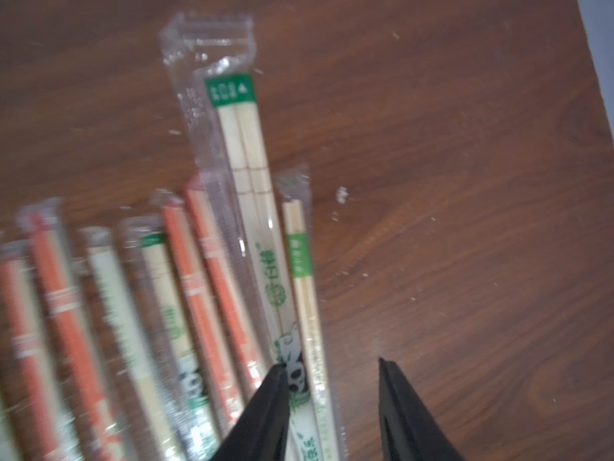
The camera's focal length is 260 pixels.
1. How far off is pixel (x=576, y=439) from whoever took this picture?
roughly 19.5cm
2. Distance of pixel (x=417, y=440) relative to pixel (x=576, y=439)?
roughly 25.6cm
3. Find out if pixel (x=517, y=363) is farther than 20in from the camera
nope
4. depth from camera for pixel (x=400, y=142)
roughly 18.8cm
